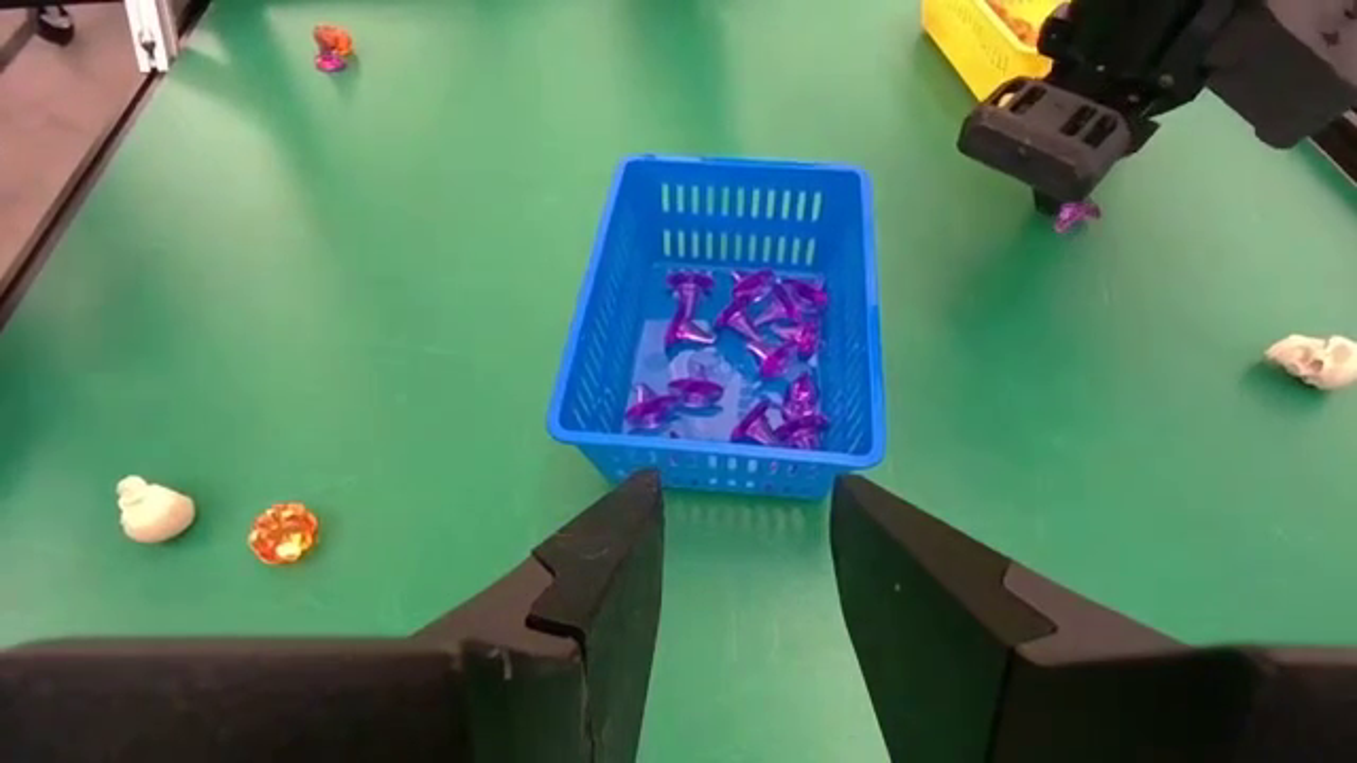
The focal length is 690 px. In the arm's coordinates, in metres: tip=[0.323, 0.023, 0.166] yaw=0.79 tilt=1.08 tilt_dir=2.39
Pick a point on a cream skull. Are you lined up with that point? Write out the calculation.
Cream skull: at (155, 509)
Spot straight below the gripper: (745, 740)
Gap right in the picture ≈ -0.220 m
Gap up in the picture ≈ 0.076 m
Picture right, in the arm's axes = (cos(yaw), sin(yaw)) = (cos(0.79), sin(0.79)) = (0.704, 0.710)
Picture up, in the arm's axes = (-sin(yaw), cos(yaw)) = (-0.710, 0.704)
Move = gap right · picture right + gap up · picture up = -0.220 · (0.704, 0.710) + 0.076 · (-0.710, 0.704) = (-0.209, -0.103) m
Target = tip + move = (0.323, 0.023) + (-0.209, -0.103) = (0.114, -0.080) m
Length of the move = √((-0.209)² + (-0.103)²) = 0.233 m
Lined up (within 0.02 m)? 0.233 ≥ 0.02, so no
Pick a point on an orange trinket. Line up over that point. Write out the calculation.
Orange trinket: at (283, 533)
Spot straight below the gripper: (745, 740)
Gap right in the picture ≈ -0.172 m
Gap up in the picture ≈ 0.070 m
Picture right, in the arm's axes = (cos(yaw), sin(yaw)) = (cos(0.79), sin(0.79)) = (0.704, 0.710)
Picture up, in the arm's axes = (-sin(yaw), cos(yaw)) = (-0.710, 0.704)
Move = gap right · picture right + gap up · picture up = -0.172 · (0.704, 0.710) + 0.070 · (-0.710, 0.704) = (-0.171, -0.073) m
Target = tip + move = (0.323, 0.023) + (-0.171, -0.073) = (0.152, -0.050) m
Length of the move = √((-0.171)² + (-0.073)²) = 0.186 m
Lined up before the move (within 0.02 m)? 0.186 ≥ 0.02, so no
